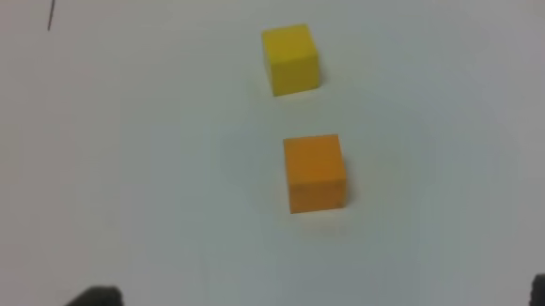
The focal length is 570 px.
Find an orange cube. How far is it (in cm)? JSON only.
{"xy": [314, 173], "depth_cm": 39.1}
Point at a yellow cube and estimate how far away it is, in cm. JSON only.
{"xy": [290, 57], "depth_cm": 46.1}
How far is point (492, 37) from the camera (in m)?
0.539
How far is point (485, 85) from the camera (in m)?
0.499
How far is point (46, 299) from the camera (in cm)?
37.3
